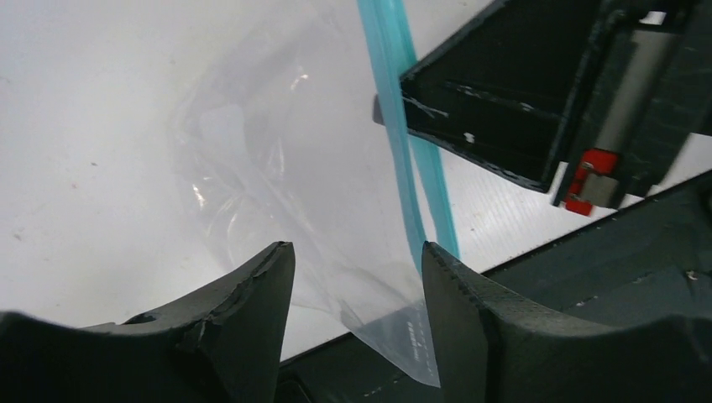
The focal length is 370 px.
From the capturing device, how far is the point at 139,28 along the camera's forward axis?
1.056ft

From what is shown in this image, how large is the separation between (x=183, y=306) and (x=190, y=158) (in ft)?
0.971

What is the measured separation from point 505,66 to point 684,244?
12.18 inches

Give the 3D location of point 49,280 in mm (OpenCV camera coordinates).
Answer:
(-343, 82, 396)

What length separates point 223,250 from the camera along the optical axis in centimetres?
36.1

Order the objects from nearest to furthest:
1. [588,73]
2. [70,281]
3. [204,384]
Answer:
[204,384], [588,73], [70,281]

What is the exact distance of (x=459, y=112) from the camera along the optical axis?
0.128 m

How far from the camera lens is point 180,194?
1.156 feet

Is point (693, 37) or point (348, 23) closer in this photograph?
point (693, 37)

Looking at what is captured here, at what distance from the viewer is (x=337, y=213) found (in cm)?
33.7

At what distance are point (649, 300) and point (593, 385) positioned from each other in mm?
361

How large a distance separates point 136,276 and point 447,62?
0.390 m

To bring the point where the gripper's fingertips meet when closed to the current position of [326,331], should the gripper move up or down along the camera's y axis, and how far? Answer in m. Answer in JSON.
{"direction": "down", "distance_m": 0.107}

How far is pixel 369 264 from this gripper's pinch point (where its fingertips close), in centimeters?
19.9

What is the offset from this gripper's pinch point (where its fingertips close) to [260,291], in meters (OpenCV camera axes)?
(-0.027, 0.006, -0.048)

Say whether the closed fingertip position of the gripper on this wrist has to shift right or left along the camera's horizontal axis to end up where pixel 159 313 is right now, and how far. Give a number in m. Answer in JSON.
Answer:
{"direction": "left", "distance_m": 0.042}

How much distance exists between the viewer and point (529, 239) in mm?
320

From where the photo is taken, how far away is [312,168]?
13.01 inches

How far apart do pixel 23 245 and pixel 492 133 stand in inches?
19.47

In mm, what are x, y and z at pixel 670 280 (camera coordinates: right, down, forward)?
(269, 64, 313)

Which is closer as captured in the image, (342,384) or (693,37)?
(693,37)

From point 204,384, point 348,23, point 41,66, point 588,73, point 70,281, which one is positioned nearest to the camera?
point 204,384

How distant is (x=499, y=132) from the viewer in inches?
4.77

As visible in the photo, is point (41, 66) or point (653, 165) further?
point (41, 66)

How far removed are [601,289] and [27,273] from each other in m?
0.588

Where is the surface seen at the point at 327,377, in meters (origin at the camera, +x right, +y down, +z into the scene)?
(-0.035, 0.178, 0.378)

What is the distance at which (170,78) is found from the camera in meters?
0.328
